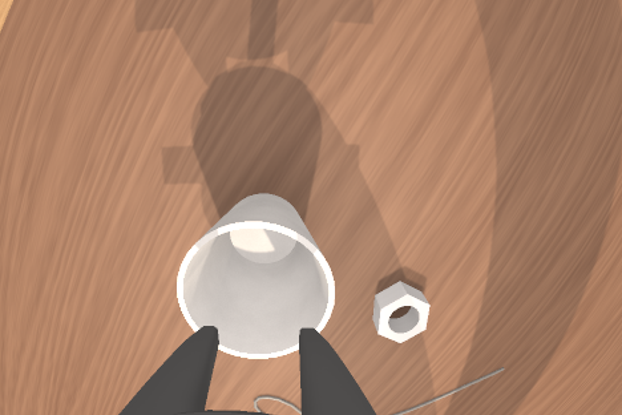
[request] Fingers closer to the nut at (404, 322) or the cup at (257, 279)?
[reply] The cup.
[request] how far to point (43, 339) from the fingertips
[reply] 0.278 m.
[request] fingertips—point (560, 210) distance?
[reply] 0.273 m.
